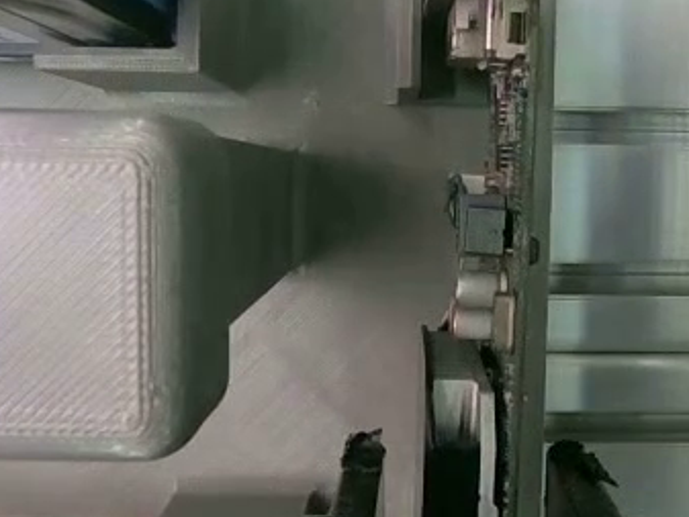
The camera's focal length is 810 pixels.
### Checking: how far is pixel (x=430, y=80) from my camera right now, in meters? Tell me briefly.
Pixel (x=430, y=80) lies at roughly 0.178 meters from the camera.

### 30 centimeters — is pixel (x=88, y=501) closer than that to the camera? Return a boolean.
true

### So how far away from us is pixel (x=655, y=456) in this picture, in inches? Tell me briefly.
In camera coordinates, pixel (x=655, y=456) has a depth of 8.3 inches.

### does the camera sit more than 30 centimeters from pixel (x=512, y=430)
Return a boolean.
false

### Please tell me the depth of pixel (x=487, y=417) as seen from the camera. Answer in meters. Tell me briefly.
From the lens, pixel (x=487, y=417) is about 0.130 meters away.

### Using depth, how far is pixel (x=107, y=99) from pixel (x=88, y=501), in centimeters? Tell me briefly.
Pixel (x=107, y=99) and pixel (x=88, y=501) sit about 10.3 centimeters from each other.

